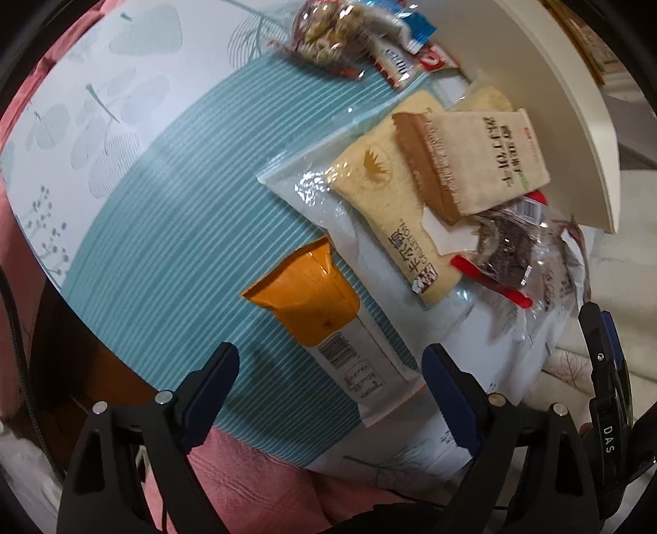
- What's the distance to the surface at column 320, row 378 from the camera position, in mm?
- Depth: 150 millimeters.
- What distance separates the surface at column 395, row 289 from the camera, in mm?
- The depth is 131 millimeters.
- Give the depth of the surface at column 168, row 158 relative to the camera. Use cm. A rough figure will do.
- The camera is 11 centimeters from the surface at column 168, row 158.
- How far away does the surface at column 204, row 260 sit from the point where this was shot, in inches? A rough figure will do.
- Somewhere near 5 inches.
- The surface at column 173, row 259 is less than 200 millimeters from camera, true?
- Yes
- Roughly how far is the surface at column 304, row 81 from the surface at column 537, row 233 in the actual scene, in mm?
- approx 183 millimeters
